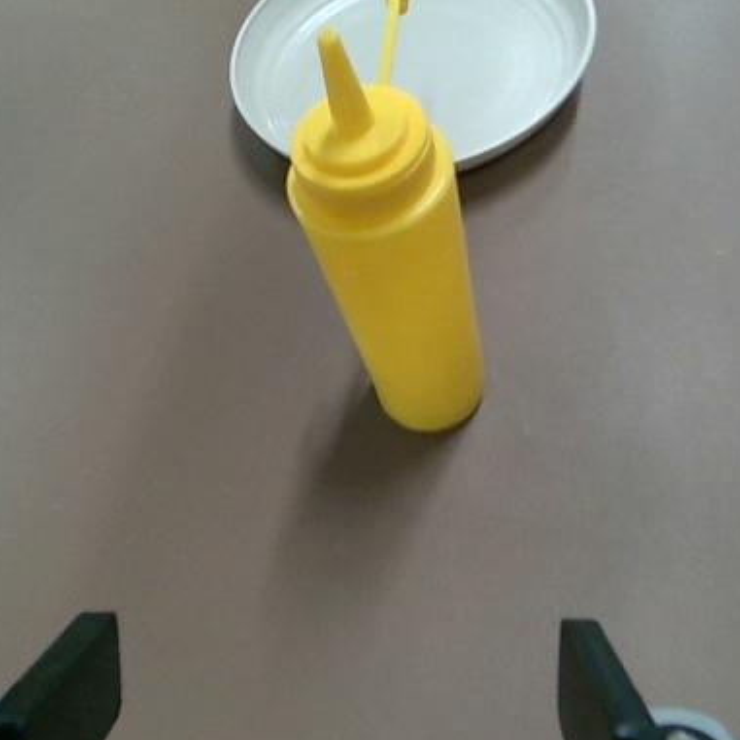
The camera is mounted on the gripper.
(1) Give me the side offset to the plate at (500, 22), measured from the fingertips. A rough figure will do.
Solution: 3 inches to the right, more or less.
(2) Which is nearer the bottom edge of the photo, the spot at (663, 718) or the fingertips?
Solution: The spot at (663, 718) is closer to the bottom edge than the fingertips.
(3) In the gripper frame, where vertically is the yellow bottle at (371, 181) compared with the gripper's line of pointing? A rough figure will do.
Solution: Nudge it 4 inches up.
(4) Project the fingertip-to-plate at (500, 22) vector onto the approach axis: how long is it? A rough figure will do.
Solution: Roughly 11 inches ahead of the tips.
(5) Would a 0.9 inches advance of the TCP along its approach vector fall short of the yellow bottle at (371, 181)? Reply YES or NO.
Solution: YES
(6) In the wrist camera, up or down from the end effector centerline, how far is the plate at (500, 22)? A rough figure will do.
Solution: 9 inches up.
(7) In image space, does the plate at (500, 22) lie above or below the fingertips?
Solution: The plate at (500, 22) appears above the fingertips in the image.
